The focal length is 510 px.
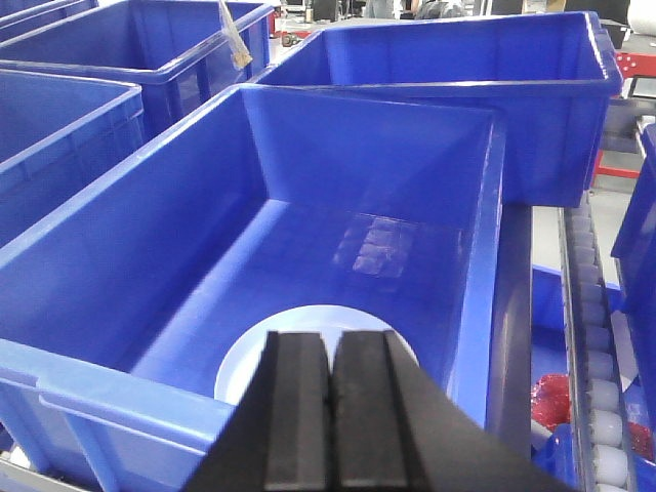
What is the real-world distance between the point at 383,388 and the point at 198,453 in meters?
0.203

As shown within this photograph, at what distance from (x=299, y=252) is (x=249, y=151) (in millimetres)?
169

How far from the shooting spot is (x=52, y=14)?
1174 millimetres

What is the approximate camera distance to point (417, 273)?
1.976 feet

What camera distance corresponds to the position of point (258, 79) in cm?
74.2

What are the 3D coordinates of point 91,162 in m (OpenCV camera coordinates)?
(-0.284, -0.080, 0.616)

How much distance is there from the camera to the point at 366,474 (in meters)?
0.074

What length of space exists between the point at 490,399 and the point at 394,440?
40.1 centimetres

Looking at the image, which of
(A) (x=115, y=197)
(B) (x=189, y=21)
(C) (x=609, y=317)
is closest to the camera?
(A) (x=115, y=197)

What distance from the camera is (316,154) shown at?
2.252 feet

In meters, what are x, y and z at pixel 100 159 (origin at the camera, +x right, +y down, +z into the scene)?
(-0.280, -0.086, 0.631)

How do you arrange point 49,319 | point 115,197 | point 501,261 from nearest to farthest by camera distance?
point 49,319
point 115,197
point 501,261

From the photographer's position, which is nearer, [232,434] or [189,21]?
[232,434]

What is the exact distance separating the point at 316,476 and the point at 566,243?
0.645 meters

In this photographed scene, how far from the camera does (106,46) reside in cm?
114.6

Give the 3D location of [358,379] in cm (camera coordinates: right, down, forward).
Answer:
(0.6, 2.9, 9.7)

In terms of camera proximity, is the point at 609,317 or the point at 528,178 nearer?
the point at 609,317

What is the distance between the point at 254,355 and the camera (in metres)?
0.476

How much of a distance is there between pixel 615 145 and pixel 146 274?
0.909m

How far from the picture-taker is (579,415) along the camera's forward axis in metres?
0.446

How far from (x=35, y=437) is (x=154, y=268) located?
0.210m

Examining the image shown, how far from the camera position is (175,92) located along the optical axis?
757 mm

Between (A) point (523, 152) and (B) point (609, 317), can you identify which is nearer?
(B) point (609, 317)
